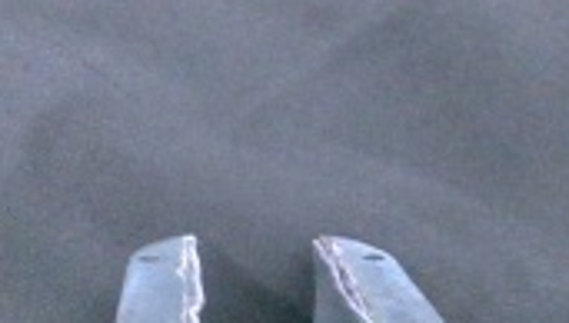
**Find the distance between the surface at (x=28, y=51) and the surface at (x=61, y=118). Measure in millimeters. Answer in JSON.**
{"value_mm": 23}

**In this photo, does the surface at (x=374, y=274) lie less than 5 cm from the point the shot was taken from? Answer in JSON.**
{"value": false}

